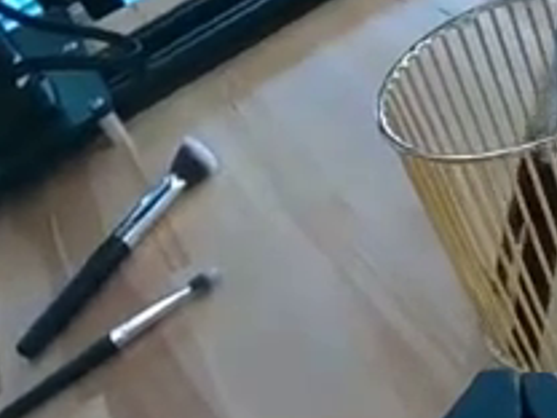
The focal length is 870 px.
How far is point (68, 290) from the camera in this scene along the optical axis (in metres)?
0.440

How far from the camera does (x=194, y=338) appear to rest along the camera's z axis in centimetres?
38.2

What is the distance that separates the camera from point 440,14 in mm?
497

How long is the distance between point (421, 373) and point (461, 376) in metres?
0.016

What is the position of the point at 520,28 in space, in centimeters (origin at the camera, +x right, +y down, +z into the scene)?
(7.6, -5.7, 26.9)

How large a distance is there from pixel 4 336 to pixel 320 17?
0.265 m

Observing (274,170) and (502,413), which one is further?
(274,170)

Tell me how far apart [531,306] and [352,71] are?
0.261m

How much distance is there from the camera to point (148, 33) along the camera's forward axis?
0.597 metres

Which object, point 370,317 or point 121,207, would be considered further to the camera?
point 121,207

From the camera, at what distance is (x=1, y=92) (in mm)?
539

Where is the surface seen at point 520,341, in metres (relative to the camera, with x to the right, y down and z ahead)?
(0.079, 0.043, 0.275)

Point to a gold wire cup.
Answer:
(550, 231)

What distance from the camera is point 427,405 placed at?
29.7 cm

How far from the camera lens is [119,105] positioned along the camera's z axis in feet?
1.859

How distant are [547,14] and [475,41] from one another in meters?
0.024

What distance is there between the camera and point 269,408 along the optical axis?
0.331 m

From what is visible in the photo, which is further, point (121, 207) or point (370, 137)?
point (121, 207)
